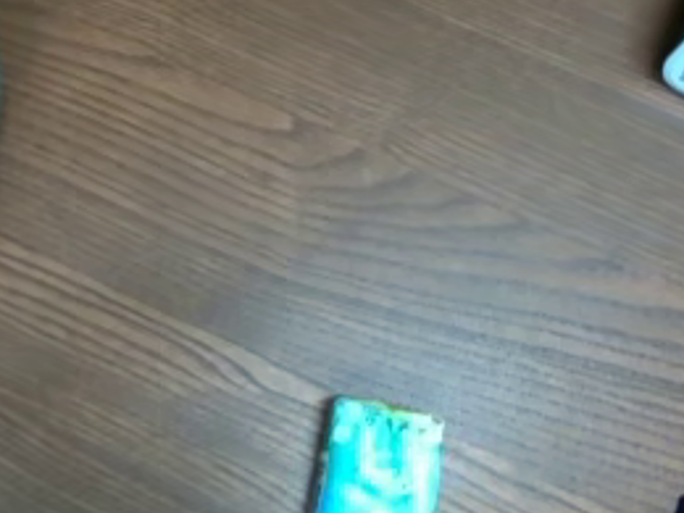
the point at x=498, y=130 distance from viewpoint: 469 mm
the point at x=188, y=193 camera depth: 435 mm
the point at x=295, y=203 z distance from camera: 443 mm
